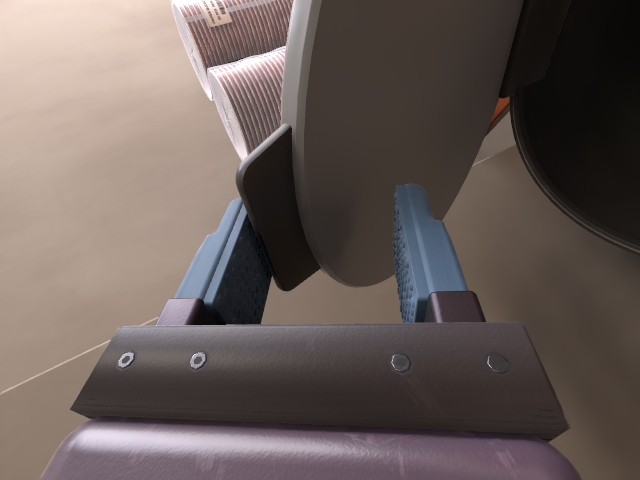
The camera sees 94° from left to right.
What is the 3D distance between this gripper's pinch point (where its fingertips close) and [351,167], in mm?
28

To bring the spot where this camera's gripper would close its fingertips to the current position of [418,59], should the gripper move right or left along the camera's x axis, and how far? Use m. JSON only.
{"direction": "right", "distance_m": 0.042}

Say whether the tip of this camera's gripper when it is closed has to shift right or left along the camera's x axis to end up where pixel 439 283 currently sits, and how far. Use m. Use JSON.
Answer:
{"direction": "right", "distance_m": 0.028}

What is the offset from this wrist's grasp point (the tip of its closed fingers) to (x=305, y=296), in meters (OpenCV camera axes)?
(-0.025, 0.089, 0.307)

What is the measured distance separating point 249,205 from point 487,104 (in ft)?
0.779

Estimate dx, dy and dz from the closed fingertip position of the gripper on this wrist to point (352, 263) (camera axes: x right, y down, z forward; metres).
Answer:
(0.015, 0.020, 0.043)

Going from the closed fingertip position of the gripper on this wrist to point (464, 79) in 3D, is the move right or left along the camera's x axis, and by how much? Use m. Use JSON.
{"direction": "right", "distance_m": 0.088}

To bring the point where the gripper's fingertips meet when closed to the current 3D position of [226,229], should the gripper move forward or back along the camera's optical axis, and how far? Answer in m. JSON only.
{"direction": "back", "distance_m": 0.023}

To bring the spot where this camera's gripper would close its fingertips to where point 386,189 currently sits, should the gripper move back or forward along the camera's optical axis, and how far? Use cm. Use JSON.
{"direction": "forward", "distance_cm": 3.8}

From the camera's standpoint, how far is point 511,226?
0.516 metres

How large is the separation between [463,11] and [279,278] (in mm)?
165

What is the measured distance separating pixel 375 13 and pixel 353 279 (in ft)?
0.427

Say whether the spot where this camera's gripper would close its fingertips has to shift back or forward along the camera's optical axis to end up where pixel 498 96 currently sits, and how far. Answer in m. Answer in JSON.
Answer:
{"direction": "forward", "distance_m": 0.129}

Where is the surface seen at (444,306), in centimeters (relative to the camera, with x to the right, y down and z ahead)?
(3.0, 1.6, 7.2)

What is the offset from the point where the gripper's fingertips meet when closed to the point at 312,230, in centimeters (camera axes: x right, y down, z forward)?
(-0.7, 0.2, 0.0)

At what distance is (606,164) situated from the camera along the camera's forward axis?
287 millimetres

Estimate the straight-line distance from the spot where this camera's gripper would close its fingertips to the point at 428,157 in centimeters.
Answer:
10.5

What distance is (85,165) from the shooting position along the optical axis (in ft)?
2.619

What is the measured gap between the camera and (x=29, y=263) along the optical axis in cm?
70.0

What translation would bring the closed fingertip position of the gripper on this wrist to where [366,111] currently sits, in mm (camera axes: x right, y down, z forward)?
(16, -48, -5)
